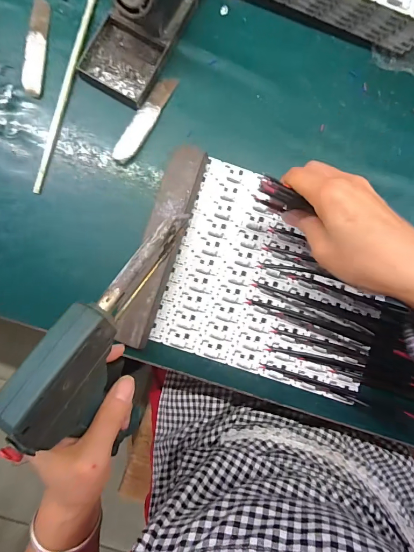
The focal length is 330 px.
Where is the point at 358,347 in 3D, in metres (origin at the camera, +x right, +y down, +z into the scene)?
(0.159, 0.075, 0.341)

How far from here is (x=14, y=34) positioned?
0.33m

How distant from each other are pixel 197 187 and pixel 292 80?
0.529 feet

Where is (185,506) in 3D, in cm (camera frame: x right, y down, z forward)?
(-1.9, 20.2, 28.5)

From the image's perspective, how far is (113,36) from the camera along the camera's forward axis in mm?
334

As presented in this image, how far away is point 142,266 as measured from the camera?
23.0 centimetres

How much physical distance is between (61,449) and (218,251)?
216mm

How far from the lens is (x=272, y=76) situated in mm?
348

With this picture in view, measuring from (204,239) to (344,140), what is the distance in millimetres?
184

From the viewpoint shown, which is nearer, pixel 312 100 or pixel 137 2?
pixel 137 2

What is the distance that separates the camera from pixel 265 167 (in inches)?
13.77

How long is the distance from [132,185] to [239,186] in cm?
11.1

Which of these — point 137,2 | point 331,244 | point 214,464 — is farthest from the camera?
point 214,464

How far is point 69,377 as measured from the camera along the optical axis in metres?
0.20

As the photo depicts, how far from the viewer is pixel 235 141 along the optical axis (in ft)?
1.14

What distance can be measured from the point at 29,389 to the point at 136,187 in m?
0.22

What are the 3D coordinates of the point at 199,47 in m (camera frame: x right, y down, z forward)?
(-0.008, -0.240, 0.343)

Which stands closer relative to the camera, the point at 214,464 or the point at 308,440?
the point at 214,464

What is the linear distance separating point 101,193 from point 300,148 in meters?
0.21

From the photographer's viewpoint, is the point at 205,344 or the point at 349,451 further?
the point at 349,451

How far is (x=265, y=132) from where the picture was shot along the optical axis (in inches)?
13.75

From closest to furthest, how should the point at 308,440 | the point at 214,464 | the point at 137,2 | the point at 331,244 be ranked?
the point at 331,244, the point at 137,2, the point at 214,464, the point at 308,440

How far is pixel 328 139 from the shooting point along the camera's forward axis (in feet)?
1.14
